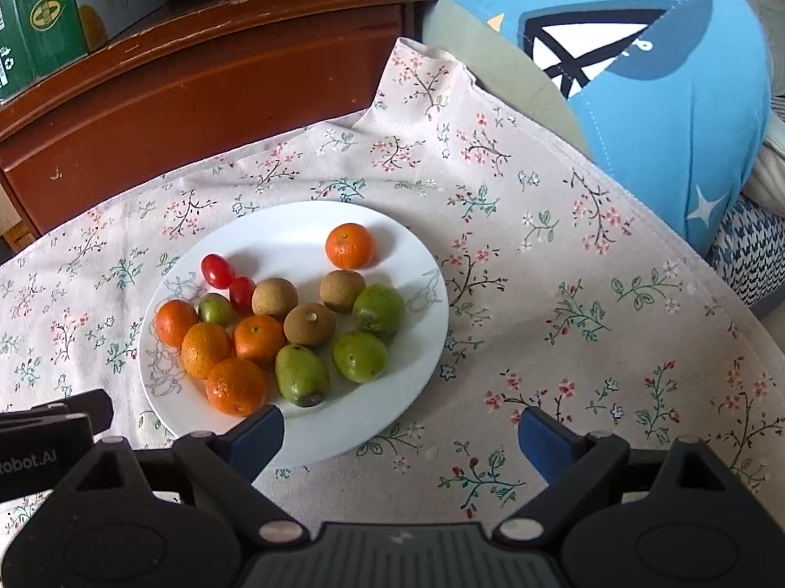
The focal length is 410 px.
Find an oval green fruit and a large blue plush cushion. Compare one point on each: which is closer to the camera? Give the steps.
Oval green fruit: pixel (300, 375), depth ~ 20.5 cm
Large blue plush cushion: pixel (653, 84), depth ~ 15.0 cm
Comparison: 15.0 < 20.5
Closer: large blue plush cushion
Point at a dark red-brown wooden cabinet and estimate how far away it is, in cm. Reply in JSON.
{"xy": [203, 89], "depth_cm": 29.8}
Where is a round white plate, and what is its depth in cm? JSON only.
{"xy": [406, 254], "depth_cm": 27.5}
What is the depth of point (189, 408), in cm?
21.0
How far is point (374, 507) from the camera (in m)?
0.189
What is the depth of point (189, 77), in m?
0.282
